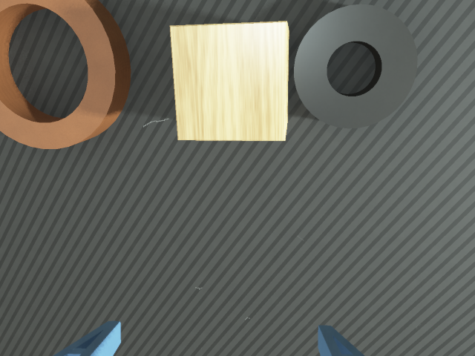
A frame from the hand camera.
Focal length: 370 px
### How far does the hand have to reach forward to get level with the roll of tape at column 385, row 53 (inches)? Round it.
It's 3 inches.

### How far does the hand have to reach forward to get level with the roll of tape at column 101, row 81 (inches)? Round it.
It's 4 inches.

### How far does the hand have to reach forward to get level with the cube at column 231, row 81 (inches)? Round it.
It's 2 inches.

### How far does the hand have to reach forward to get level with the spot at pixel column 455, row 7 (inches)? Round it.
It's 4 inches.

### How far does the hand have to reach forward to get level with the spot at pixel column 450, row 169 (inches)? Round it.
It's 5 inches.

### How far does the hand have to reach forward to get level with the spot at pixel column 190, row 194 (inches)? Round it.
It's 6 inches.

